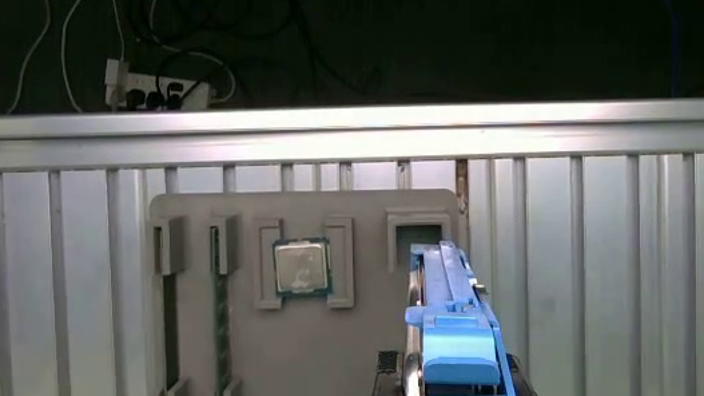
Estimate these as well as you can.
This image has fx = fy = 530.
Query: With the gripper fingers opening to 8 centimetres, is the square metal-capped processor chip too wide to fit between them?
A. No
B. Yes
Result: A.
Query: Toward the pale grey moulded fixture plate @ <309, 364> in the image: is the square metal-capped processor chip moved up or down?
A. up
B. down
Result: B.
